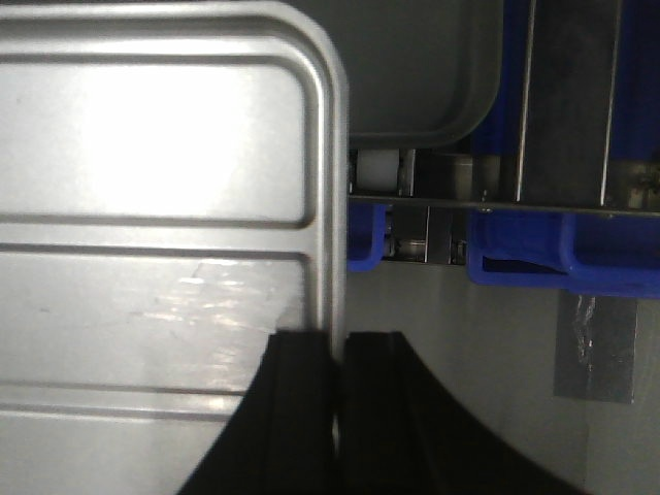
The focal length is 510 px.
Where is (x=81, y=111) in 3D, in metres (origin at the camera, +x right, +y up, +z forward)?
(-0.061, 0.029, 0.126)

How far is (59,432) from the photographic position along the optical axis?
14.5 cm

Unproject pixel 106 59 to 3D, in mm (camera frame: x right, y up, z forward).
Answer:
(-54, 41, 123)

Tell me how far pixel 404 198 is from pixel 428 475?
0.224 metres

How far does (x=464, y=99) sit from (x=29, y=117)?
200mm

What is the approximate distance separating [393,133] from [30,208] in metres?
0.181

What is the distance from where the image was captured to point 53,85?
0.126 metres

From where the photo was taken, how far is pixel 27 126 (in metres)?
0.125

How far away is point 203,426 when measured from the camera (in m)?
0.139

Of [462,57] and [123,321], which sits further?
[462,57]

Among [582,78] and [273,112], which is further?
[582,78]

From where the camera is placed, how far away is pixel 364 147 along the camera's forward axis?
0.270 meters

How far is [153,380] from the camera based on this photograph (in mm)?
139

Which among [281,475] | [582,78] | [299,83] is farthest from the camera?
[582,78]

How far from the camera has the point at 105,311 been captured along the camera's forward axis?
0.444 ft

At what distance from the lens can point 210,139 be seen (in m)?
0.123

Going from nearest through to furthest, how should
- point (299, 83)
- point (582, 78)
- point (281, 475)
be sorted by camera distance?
point (281, 475) → point (299, 83) → point (582, 78)

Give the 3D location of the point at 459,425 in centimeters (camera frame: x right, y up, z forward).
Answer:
(2.0, -3.0, 8.0)

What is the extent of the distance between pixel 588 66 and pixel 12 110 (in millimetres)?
246

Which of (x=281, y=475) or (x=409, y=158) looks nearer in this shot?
(x=281, y=475)

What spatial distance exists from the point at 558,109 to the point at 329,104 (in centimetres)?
18.3

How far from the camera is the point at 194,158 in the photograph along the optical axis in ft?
0.411

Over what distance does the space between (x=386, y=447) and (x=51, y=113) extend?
110 mm
